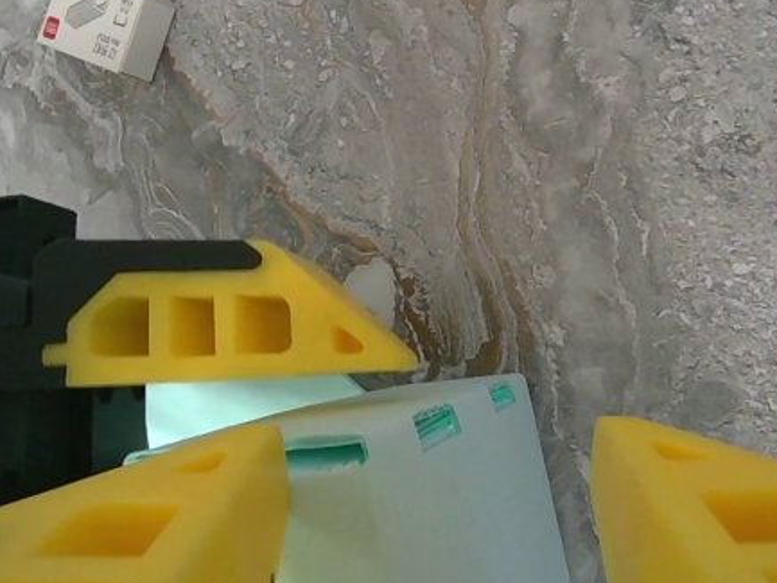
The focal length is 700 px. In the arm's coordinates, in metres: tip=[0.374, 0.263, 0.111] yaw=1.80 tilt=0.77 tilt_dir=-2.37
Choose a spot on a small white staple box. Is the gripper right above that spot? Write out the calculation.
Small white staple box: at (115, 27)
Spot straight below the gripper: (607, 393)
Offset right in the picture ≈ -0.166 m
Offset up in the picture ≈ 0.128 m
Picture right, in the arm's axes = (cos(yaw), sin(yaw)) = (cos(1.80), sin(1.80)) = (-0.227, 0.974)
Picture up, in the arm's axes = (-sin(yaw), cos(yaw)) = (-0.974, -0.227)
Move = offset right × picture right + offset up × picture up = -0.166 × (-0.227, 0.974) + 0.128 × (-0.974, -0.227) = (-0.087, -0.191) m
New position = tip + move = (0.374, 0.263) + (-0.087, -0.191) = (0.287, 0.072) m
Length of the move = √((-0.087)² + (-0.191)²) = 0.210 m
Lined up (within 0.02 m)? 0.210 ≥ 0.02, so no
